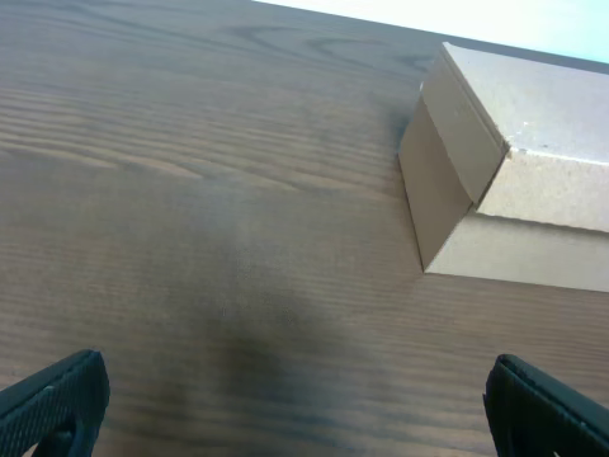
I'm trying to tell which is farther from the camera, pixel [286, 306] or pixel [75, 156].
pixel [75, 156]
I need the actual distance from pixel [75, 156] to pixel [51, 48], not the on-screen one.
around 16.6 cm
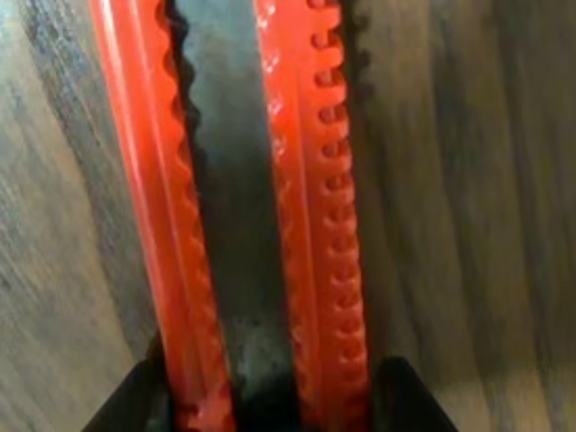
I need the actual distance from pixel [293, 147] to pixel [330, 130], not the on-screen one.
around 0.5 cm
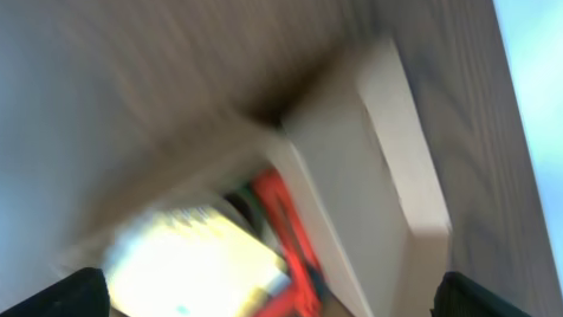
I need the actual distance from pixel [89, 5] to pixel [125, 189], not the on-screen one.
around 13.6 cm
